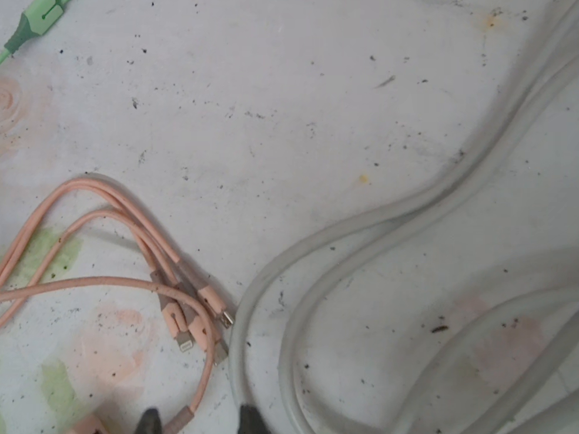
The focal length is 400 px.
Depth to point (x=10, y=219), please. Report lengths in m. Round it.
approx. 0.19 meters

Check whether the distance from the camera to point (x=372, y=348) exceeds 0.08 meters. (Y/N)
Y

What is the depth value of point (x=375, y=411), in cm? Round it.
approx. 19 centimeters

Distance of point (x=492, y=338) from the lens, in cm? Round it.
approx. 20 centimeters

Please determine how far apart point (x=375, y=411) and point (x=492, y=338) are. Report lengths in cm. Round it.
approx. 6 centimeters

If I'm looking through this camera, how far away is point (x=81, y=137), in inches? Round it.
approx. 8 inches

